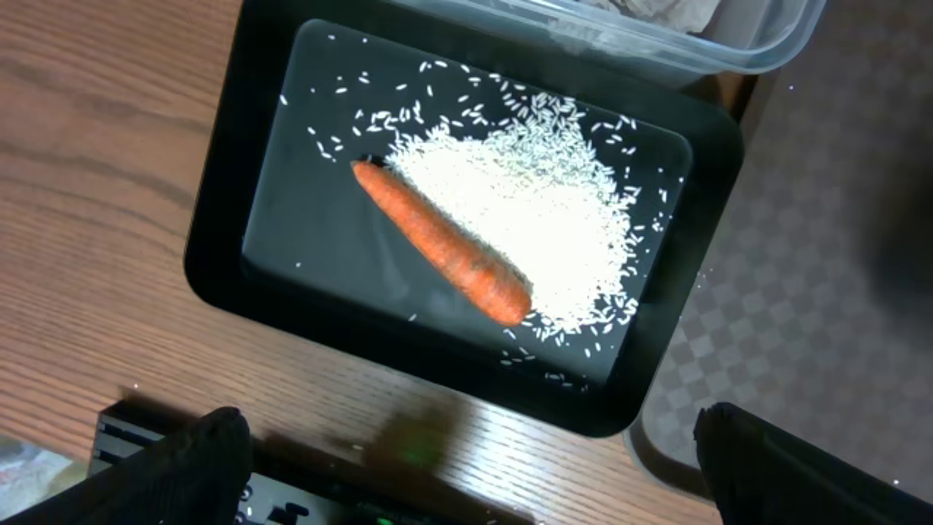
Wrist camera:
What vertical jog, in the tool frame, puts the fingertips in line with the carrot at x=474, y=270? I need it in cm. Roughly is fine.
5 cm down.

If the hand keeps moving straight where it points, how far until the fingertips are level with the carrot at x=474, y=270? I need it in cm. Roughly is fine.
Roughly 17 cm.

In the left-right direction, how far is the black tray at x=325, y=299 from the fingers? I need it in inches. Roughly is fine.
4 in left.

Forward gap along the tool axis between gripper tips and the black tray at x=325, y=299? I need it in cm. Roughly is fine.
Roughly 19 cm.

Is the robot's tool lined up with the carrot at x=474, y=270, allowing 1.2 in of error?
No.

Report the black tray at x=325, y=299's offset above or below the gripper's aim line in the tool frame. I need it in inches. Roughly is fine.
3 in down.

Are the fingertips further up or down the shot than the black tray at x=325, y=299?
Down.

